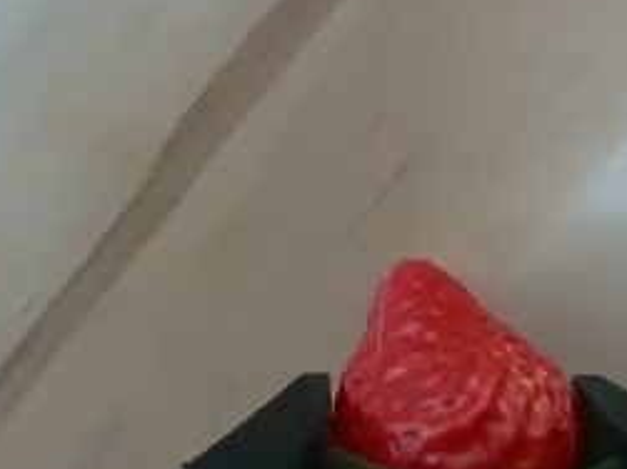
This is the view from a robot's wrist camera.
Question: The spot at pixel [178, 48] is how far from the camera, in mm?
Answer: around 124 mm

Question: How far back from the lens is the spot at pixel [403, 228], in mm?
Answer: around 120 mm

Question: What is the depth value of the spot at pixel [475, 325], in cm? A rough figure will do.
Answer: around 10 cm

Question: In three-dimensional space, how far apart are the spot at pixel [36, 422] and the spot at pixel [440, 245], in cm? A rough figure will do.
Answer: around 7 cm

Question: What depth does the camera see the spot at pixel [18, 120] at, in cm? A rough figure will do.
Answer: around 13 cm

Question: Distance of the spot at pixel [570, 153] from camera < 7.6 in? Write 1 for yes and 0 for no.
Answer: 1

